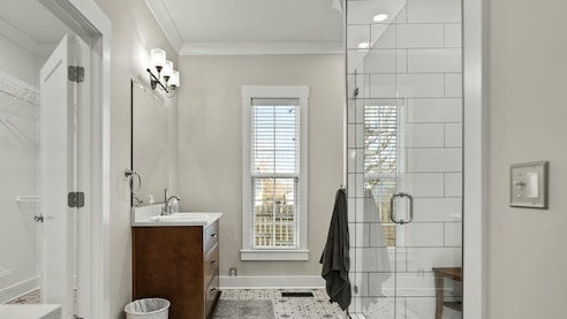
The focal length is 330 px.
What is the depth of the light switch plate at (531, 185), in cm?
87.5
